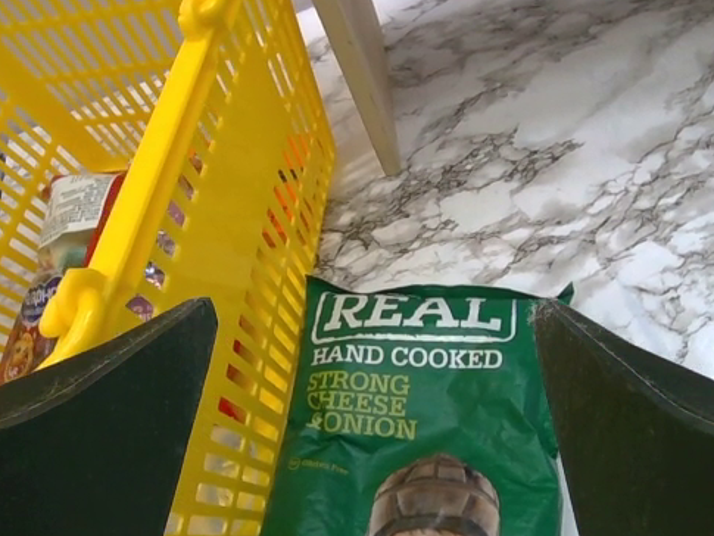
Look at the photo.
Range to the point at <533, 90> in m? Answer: 0.494
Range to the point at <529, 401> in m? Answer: 0.327
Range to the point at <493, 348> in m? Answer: 0.345
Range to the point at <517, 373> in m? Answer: 0.333
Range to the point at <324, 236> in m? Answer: 0.483
